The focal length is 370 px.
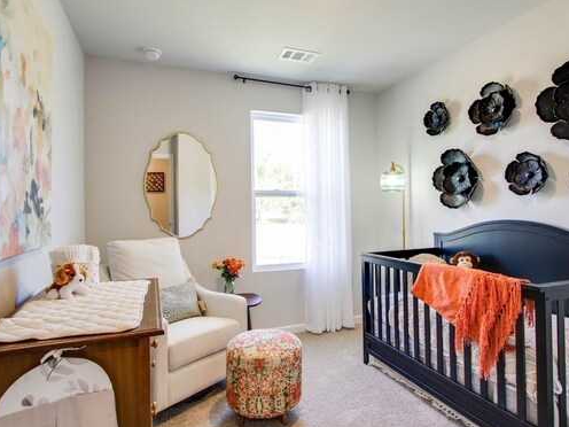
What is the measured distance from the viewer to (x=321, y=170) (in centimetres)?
365

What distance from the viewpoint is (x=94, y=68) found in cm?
306

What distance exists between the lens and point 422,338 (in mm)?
2297

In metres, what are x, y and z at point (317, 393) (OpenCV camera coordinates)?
(0.22, 1.17, 2.43)

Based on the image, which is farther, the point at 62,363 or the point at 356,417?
the point at 356,417

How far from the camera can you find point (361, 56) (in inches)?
121

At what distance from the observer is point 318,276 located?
3.64 m

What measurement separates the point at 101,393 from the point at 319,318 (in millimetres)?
2698

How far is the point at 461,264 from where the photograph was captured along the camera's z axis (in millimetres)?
2618

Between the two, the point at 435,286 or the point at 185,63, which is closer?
the point at 435,286

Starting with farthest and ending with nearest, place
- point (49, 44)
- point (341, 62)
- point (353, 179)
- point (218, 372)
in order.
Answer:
point (353, 179)
point (341, 62)
point (218, 372)
point (49, 44)

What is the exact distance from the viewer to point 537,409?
155 cm

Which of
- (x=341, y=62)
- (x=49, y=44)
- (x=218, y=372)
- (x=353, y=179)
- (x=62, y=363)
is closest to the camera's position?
(x=62, y=363)

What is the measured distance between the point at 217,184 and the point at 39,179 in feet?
5.73

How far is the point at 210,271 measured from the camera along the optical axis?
3.39 meters

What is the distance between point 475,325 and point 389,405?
807 mm

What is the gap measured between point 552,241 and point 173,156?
115 inches

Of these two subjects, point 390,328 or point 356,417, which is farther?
point 390,328

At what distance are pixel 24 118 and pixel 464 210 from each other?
2.90 m

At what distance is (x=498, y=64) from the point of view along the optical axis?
2.59m

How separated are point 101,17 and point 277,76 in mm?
1563

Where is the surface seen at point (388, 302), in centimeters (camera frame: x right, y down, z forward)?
(75, 64, 264)

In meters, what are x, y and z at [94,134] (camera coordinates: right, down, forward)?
(-1.55, -0.64, 3.07)
